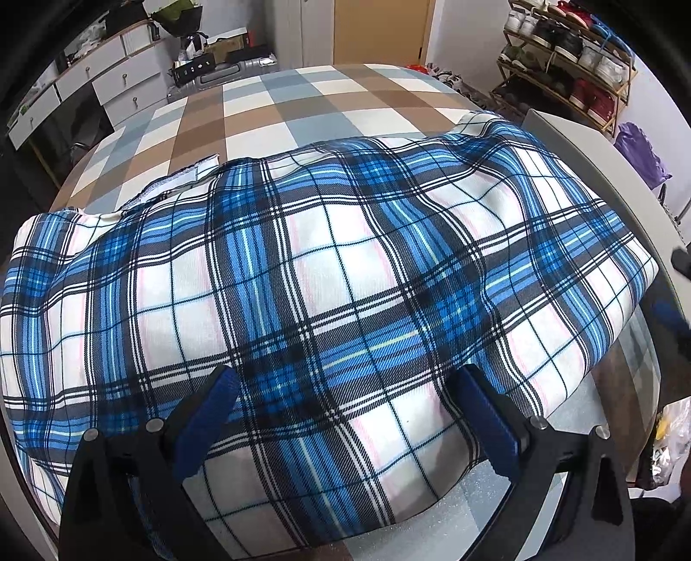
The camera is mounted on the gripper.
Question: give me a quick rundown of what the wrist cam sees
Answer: Two dark gripper fingers are over a large piece of blue, black and white plaid fabric on a surface with a brown, white and grey-blue checked cover. Behind it there are white drawers, a suitcase and a tan door, with a shoe rack at the upper right. A purple bag hangs near the rack.

Question: How far does the camera sit from the point at (522, 461) (inches)? Number only.
Answer: 2.4

Question: Please report the distance between the lens and the point at (393, 381). Use inches. Number only.
Answer: 4.1

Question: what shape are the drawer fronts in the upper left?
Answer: They're rectangular.

Question: How far away from the viewer does the checked desk located at (302, 99) sit (inches)? Number only.
Answer: 10.0

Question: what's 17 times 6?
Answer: 17 times 6 is 102.

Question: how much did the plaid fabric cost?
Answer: Can't tell from the photo.

